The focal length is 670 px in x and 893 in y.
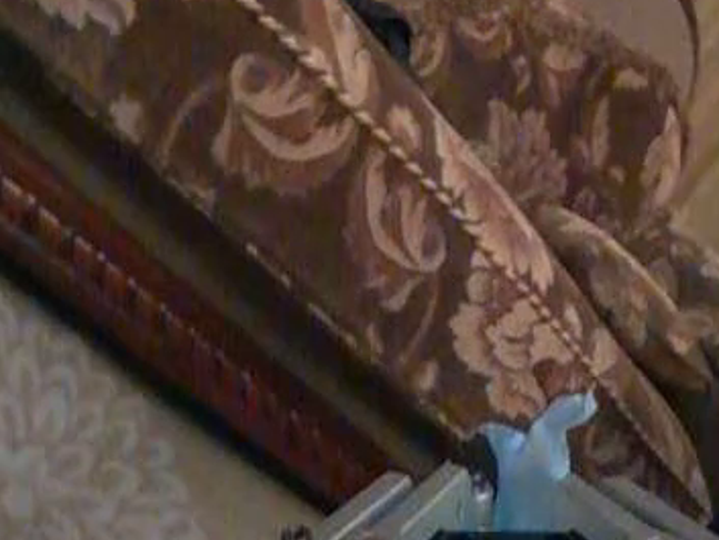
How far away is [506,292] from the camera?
82.1 cm

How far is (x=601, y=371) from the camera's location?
36.01 inches

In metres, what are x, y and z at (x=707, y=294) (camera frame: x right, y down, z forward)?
(0.796, 0.043, 1.414)

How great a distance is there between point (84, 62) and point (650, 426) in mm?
846

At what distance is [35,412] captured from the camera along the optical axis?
0.800 m

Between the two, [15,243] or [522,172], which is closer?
[15,243]

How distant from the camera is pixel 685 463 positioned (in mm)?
1029

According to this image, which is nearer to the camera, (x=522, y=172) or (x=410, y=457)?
(x=410, y=457)

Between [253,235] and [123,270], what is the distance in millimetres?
185

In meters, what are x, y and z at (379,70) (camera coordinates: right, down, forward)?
(0.026, -0.171, 0.753)

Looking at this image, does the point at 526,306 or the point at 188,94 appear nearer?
the point at 188,94

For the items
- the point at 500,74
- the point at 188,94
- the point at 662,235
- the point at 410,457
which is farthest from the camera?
the point at 662,235

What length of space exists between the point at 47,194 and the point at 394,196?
37.5 cm

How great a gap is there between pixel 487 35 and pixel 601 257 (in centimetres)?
44.6

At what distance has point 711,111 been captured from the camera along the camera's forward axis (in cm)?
262.5

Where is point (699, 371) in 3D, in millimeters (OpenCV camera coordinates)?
(637, 144, 1163)

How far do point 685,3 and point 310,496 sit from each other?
1.552 meters

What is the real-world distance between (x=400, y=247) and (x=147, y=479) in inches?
14.98

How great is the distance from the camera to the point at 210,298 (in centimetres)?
85.3

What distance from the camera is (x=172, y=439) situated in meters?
0.933

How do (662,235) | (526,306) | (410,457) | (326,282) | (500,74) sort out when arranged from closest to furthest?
(326,282), (526,306), (410,457), (500,74), (662,235)

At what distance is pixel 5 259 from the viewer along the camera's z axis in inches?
35.12

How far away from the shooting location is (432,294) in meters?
0.790
